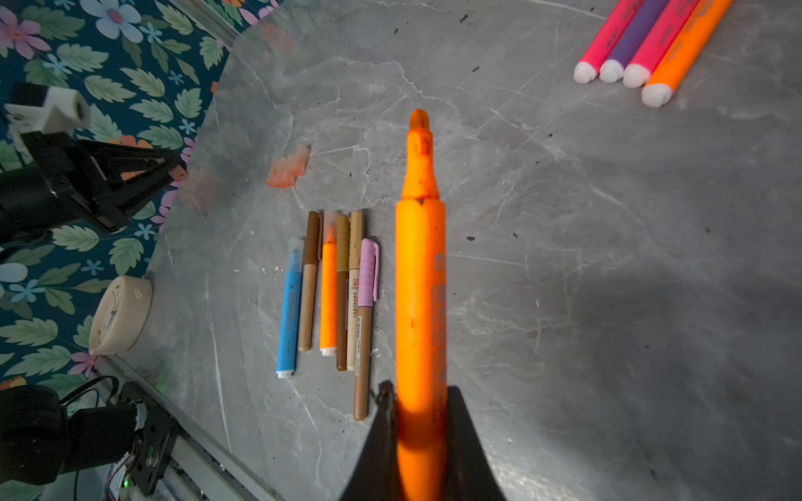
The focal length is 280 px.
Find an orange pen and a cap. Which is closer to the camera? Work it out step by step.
Orange pen: pixel (430, 373), depth ≈ 7.0 cm
Cap: pixel (369, 256), depth ≈ 24.9 cm
Depths: 7.0 < 24.9
Answer: orange pen
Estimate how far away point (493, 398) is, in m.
0.177
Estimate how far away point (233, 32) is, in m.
0.696
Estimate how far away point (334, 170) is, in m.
0.324
